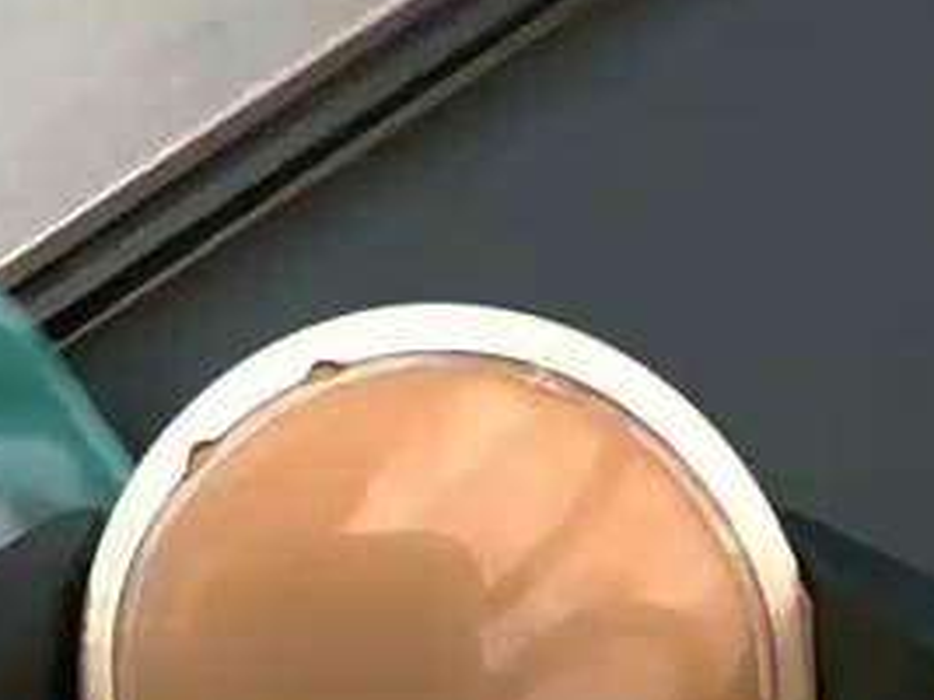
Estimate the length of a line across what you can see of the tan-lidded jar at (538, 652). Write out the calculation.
Actual size ~ 5.7 cm
Endpoints: (85, 652), (809, 652)
Size in pixels = 809 - 85 = 724 px
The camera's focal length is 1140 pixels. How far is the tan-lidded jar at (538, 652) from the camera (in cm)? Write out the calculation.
Distance = focal length * actual size / size in pixels = 1140 * 5.7 / 724 = 9.0 cm
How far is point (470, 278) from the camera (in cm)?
30.5
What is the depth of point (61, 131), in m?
1.205
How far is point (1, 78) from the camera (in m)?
1.227
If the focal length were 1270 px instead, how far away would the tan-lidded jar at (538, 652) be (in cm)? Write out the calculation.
Distance = focal length * actual size / size in pixels = 1270 * 5.7 / 724 = 10.0 cm
